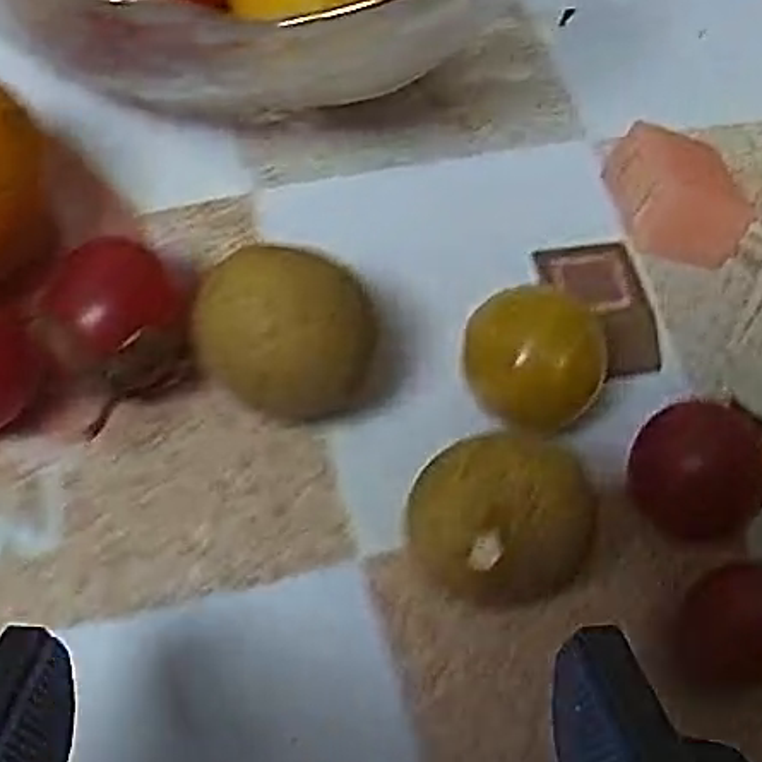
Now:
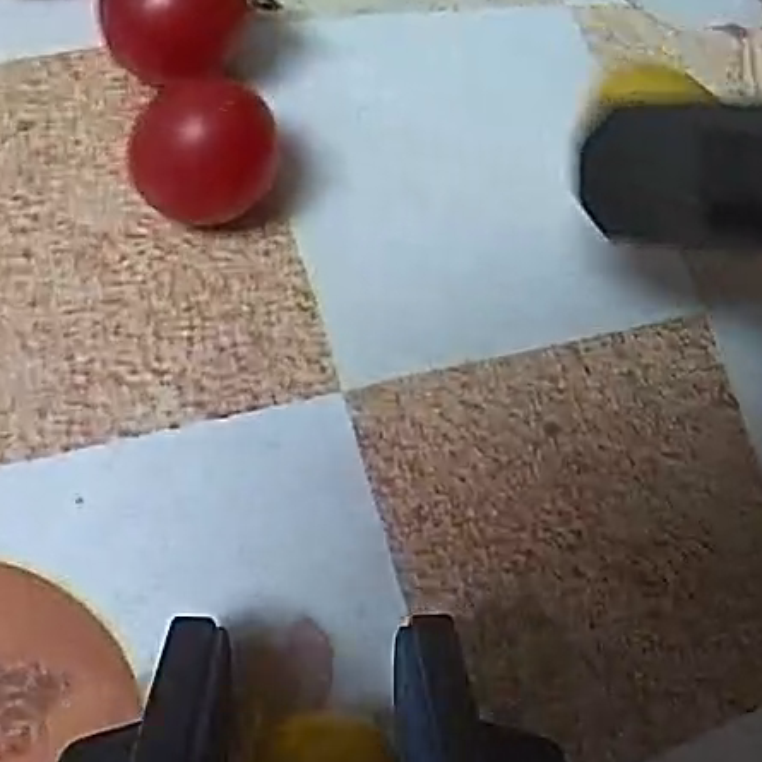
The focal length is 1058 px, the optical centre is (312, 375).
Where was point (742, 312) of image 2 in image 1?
out of view
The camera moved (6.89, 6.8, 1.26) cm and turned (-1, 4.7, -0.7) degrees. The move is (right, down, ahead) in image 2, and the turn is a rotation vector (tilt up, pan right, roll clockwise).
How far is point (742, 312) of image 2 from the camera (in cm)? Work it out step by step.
Same point in image 1: out of view, so can't triangulate
Depth: about 17.1 cm
